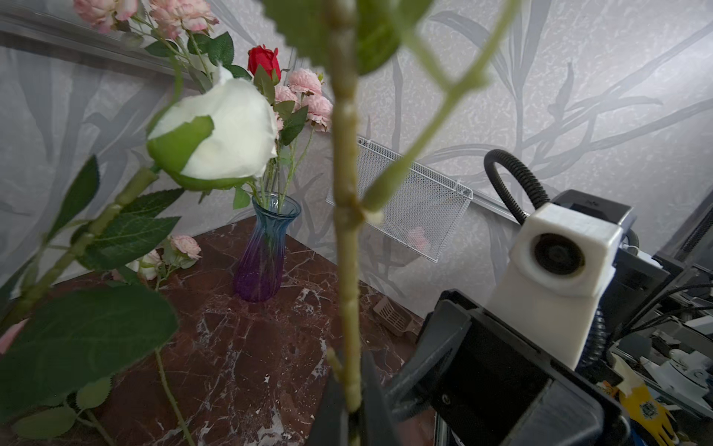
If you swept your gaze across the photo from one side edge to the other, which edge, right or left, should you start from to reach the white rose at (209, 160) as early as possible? Left
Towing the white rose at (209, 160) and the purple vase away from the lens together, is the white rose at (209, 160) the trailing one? Yes
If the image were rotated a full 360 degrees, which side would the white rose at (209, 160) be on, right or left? Left
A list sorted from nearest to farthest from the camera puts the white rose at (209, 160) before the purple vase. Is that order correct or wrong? Correct
